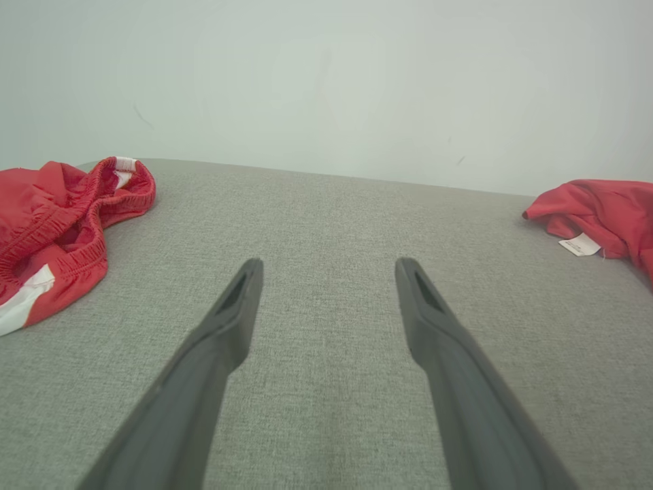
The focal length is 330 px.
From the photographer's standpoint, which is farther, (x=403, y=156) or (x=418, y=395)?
(x=403, y=156)

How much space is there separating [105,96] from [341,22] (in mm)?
426

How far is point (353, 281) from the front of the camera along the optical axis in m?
0.260

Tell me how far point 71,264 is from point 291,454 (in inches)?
8.00

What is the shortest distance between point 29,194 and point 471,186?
666 mm

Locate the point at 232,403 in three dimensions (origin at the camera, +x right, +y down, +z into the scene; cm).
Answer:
(-5.1, 8.7, 17.7)

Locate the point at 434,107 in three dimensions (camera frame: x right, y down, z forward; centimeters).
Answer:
(19.2, -24.2, 59.1)

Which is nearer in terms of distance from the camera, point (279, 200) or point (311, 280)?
point (311, 280)

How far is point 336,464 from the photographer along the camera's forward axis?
6.20 inches

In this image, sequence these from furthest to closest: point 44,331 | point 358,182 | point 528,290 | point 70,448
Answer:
point 358,182 > point 528,290 > point 44,331 > point 70,448

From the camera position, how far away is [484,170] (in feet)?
2.110

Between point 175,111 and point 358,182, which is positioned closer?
point 358,182

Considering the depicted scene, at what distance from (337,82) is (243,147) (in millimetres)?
203

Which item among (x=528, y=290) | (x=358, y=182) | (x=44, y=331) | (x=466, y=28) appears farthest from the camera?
(x=466, y=28)

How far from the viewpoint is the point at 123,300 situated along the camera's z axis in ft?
0.750

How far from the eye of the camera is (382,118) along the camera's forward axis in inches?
23.62

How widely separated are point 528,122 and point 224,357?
0.700 meters

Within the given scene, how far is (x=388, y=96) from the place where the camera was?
583 mm

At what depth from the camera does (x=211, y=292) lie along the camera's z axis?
0.787 feet

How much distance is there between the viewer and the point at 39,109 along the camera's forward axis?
589 millimetres

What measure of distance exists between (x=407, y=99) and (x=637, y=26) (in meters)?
0.389

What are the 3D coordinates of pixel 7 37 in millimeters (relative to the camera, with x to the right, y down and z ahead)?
(-535, -349, 534)

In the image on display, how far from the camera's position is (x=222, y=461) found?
155 millimetres
